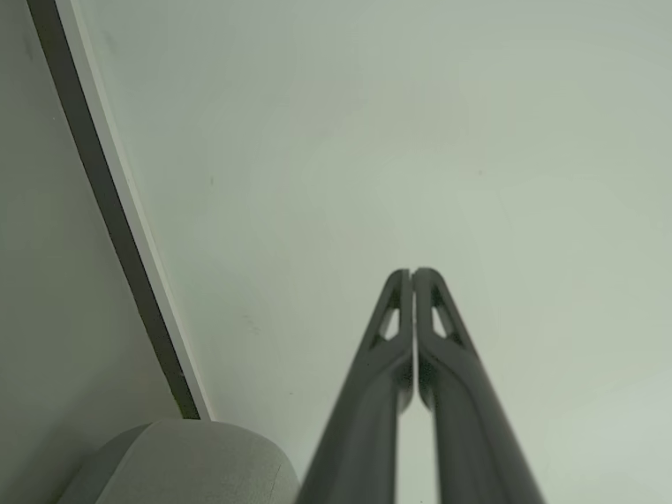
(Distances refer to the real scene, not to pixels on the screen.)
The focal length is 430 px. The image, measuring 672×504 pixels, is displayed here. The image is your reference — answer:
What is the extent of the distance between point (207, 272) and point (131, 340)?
20.2 cm

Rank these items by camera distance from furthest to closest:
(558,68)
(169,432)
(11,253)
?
(169,432) → (11,253) → (558,68)

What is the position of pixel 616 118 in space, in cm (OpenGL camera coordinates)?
(38.5, 18.5, -53.5)

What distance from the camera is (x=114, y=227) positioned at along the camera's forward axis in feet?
2.509

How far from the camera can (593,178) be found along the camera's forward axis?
584 millimetres

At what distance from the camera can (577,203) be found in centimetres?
60.7

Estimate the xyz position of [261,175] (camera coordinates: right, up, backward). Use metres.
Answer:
(-0.110, 0.117, -0.676)

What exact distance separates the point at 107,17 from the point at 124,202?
266 millimetres

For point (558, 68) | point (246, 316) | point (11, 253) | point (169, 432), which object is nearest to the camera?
point (558, 68)

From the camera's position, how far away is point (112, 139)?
67.7cm

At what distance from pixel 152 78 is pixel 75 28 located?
0.107m

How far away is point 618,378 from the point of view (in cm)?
77.0

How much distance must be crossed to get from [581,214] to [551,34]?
0.268 m

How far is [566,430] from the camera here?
2.847 ft

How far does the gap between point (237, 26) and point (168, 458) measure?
605mm

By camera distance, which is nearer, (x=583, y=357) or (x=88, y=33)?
(x=88, y=33)

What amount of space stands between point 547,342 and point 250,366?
23.04 inches

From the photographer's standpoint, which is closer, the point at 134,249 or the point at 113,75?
the point at 113,75

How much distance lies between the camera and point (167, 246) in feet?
2.545

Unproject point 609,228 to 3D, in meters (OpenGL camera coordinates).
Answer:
(0.430, 0.037, -0.618)

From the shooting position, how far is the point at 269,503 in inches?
24.30

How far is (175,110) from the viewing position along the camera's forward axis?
644 millimetres

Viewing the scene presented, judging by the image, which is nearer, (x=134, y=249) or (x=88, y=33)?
(x=88, y=33)
